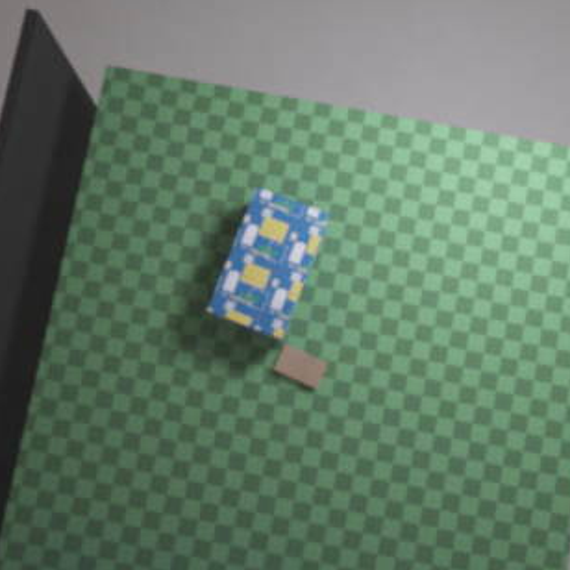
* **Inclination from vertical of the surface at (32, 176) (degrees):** 0
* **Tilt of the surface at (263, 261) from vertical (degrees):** 90
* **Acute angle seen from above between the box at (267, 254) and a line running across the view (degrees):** 69
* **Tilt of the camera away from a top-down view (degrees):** 12
